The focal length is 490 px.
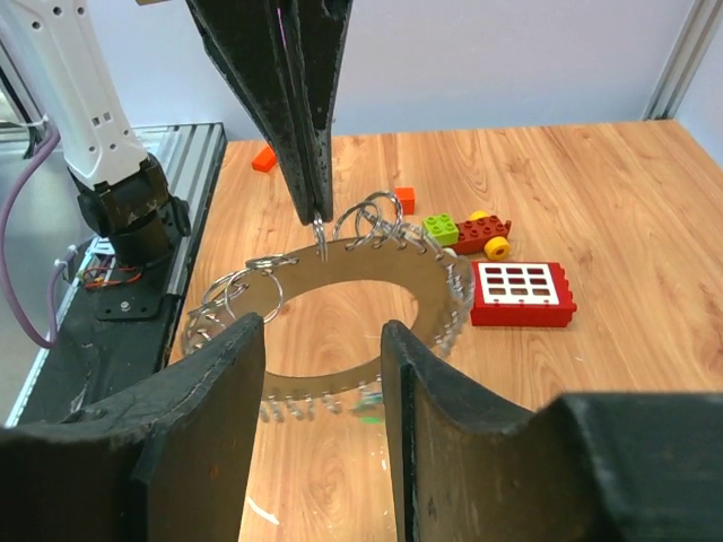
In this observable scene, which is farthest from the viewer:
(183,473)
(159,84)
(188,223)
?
(159,84)

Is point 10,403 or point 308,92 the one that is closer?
point 308,92

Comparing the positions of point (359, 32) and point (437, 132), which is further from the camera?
point (437, 132)

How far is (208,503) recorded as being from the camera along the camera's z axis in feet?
0.276

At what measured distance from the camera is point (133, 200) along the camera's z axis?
48.6 cm

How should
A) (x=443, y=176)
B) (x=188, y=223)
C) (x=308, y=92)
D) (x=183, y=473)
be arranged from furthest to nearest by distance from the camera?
(x=443, y=176) > (x=188, y=223) > (x=308, y=92) > (x=183, y=473)

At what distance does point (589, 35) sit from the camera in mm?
726

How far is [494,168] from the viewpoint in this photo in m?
0.699

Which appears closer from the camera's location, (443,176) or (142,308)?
(142,308)

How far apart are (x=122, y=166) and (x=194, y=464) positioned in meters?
0.455

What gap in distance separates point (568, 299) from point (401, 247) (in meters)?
0.354

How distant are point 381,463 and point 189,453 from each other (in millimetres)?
369

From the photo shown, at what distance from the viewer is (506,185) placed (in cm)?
67.1

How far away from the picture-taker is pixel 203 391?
0.291 ft

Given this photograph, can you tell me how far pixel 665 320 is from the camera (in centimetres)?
51.2

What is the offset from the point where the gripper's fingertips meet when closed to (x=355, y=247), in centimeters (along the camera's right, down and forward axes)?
(1.0, -2.6, 4.7)

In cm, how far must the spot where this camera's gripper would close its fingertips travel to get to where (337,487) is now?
30.0

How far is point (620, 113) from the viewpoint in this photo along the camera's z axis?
0.824 meters

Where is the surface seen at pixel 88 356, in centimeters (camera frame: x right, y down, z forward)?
(-28.3, 8.8, 48.8)

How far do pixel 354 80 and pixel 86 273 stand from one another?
47.2 cm

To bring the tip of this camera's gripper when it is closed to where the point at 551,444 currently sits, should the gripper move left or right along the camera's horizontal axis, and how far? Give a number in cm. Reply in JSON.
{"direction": "right", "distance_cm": 2.6}

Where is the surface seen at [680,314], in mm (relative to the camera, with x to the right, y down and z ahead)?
(334, 46, 518)

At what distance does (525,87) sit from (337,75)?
73.2 cm

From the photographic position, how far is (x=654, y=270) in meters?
0.560

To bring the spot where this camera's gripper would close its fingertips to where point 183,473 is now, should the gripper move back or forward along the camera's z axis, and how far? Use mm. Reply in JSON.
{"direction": "back", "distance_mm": 77}

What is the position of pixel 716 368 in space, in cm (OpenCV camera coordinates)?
(33.8, 9.3, 47.3)
